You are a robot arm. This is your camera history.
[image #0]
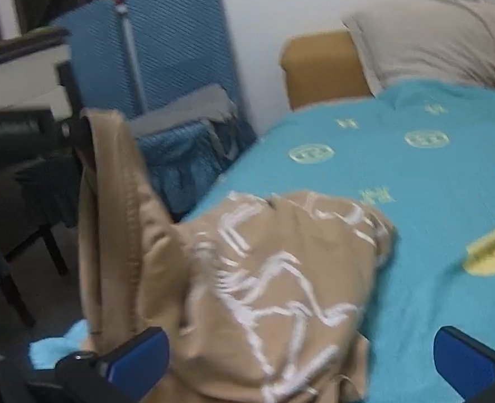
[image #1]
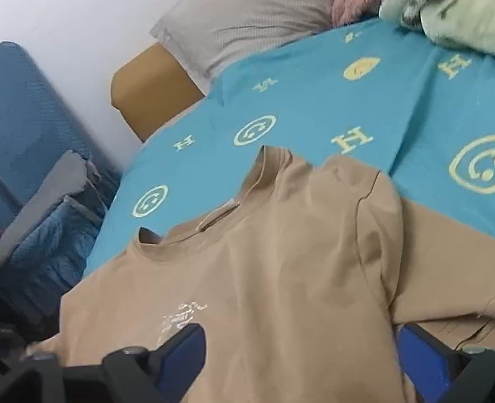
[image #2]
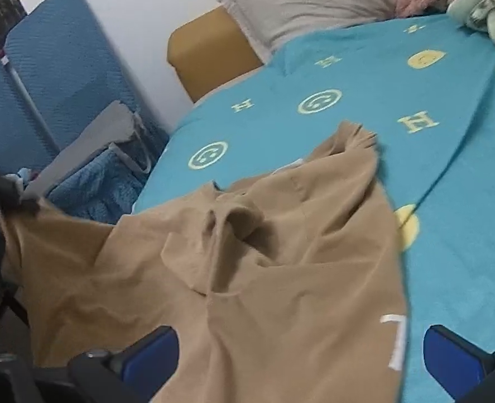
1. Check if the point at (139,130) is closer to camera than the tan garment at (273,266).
no
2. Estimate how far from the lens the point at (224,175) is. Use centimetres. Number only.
59.1
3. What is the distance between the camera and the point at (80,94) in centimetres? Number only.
128.4
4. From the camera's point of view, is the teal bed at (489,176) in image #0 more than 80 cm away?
no
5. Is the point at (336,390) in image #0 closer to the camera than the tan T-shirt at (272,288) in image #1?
yes
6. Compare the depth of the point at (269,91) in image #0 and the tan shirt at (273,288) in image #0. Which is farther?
point at (269,91) in image #0
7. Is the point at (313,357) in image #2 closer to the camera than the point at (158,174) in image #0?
yes
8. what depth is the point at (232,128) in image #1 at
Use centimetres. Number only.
69.4
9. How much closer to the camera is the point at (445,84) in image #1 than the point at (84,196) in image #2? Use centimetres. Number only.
58.3
